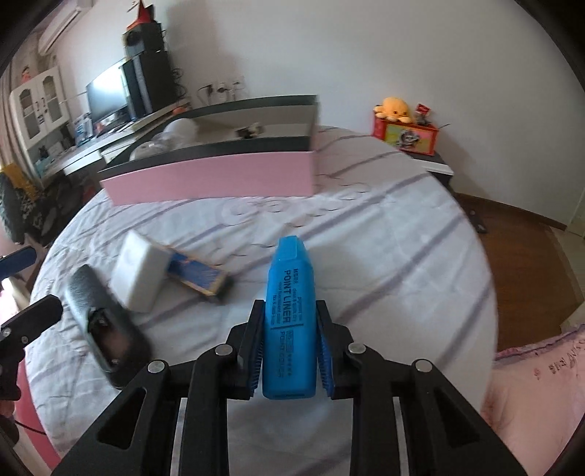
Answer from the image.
Input: gripper aperture needed for the blue highlighter pen at (x=289, y=364)? Roughly is fine.
Output: roughly 2 cm
Input: Between the box at (x=409, y=137) and the blue highlighter pen at (x=289, y=364), what's the distance? Roughly is fine.
Output: roughly 118 cm
